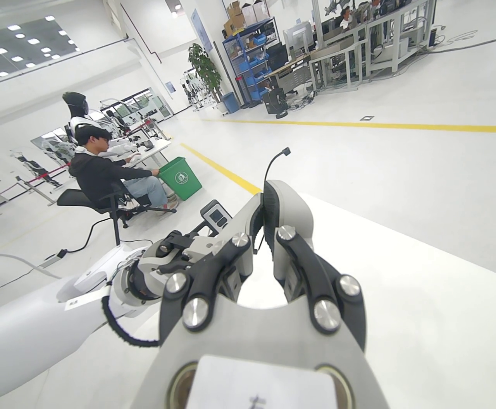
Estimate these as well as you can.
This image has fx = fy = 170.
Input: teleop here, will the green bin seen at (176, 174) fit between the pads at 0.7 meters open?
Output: Yes
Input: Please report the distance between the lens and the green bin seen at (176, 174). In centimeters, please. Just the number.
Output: 214.5
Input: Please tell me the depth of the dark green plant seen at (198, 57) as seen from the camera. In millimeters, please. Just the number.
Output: 4501
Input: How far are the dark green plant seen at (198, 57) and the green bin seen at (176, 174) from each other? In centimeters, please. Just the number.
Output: 408.1
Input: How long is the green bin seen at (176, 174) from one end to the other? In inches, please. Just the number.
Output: 19.6
